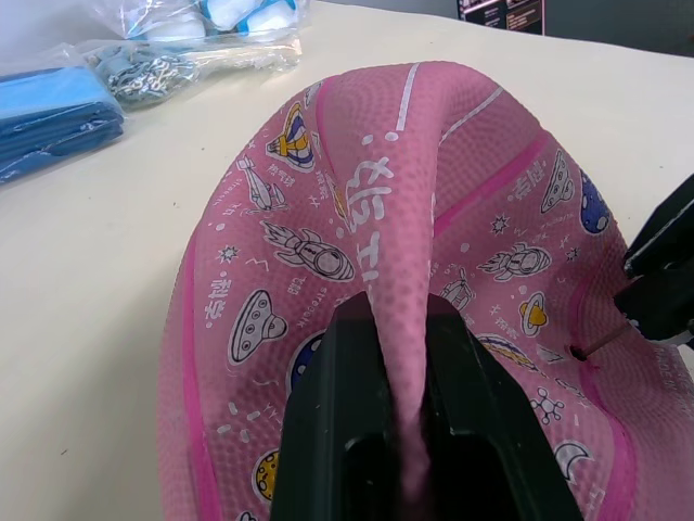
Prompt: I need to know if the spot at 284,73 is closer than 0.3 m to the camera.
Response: no

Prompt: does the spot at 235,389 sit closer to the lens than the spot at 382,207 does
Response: no

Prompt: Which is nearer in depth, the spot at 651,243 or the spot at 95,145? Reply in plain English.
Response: Looking at the spot at 651,243 and the spot at 95,145, what sits nearer the lens is the spot at 651,243.

